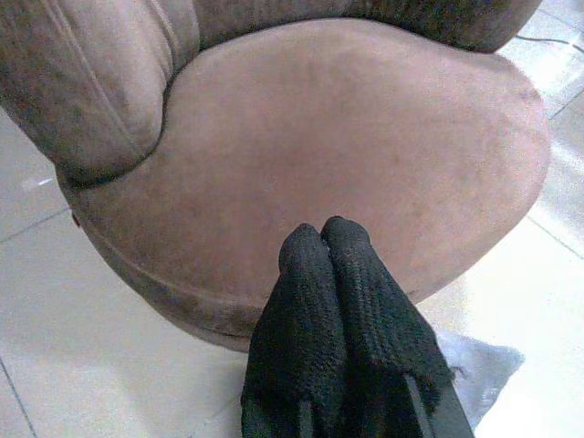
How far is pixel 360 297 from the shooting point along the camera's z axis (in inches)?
2.54

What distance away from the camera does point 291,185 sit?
450mm

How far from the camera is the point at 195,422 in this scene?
674 mm

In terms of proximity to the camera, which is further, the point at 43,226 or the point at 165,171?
the point at 43,226

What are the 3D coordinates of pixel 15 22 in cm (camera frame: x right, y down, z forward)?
(-23.2, -16.7, 30.0)

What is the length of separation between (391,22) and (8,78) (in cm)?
66.7

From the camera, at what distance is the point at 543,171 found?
58.0 centimetres

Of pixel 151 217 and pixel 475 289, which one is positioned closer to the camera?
pixel 151 217

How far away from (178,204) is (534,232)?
0.952 metres

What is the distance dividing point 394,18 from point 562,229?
2.429 feet

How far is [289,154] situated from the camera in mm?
473

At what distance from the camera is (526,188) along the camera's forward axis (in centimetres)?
54.2

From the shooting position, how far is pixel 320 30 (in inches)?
26.38

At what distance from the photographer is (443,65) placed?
644mm

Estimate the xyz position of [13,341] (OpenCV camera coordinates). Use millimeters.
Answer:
(-557, 231, 717)

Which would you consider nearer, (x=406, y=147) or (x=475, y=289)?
(x=406, y=147)

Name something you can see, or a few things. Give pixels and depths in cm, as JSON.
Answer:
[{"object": "seat cushion", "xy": [364, 155], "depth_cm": 48.1}]

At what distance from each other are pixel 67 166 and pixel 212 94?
0.226m
